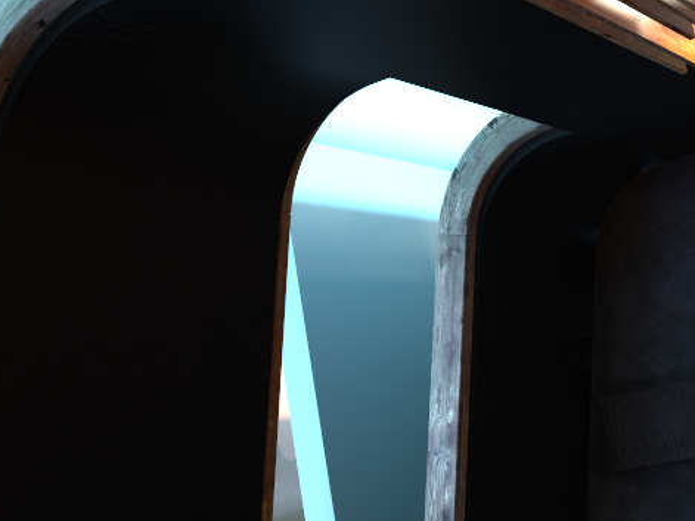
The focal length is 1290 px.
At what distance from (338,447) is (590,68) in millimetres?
2959

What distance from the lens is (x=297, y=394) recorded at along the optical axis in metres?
7.55

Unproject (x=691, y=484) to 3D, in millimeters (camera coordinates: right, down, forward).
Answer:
(2050, 1323, 7823)

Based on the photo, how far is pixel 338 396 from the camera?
7.66 m

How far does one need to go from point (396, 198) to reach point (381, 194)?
18cm

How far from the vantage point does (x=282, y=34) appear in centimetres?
450

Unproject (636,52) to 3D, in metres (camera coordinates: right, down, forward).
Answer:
(1.14, -0.82, 5.00)

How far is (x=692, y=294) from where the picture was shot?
7847 millimetres

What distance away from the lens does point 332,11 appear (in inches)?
171

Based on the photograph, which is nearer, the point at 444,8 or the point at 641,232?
the point at 444,8

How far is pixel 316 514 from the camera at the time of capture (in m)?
7.43

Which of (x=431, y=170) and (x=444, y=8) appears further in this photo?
(x=431, y=170)

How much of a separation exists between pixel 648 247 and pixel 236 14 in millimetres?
4453

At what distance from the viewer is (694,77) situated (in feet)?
19.6

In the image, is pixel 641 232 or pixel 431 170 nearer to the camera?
pixel 641 232

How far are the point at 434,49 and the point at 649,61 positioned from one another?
1.19 meters

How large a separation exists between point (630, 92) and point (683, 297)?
86.9 inches

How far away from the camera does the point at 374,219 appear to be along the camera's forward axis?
27.7ft

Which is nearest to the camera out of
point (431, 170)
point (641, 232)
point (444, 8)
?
point (444, 8)

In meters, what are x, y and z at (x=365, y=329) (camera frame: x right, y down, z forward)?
(0.11, 0.42, 8.04)

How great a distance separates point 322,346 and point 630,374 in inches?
76.8

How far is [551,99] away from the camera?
5.94m

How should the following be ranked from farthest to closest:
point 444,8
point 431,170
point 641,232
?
point 431,170
point 641,232
point 444,8
